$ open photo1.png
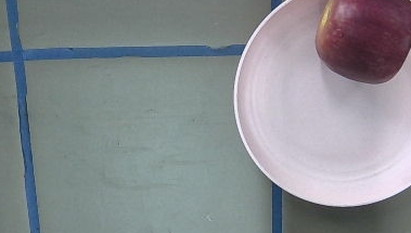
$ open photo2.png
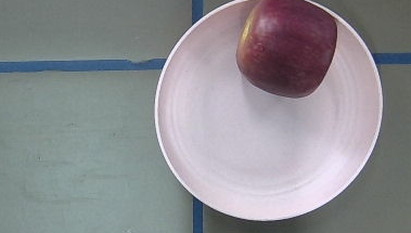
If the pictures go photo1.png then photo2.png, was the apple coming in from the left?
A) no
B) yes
A) no
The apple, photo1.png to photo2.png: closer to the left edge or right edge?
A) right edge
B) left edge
B) left edge
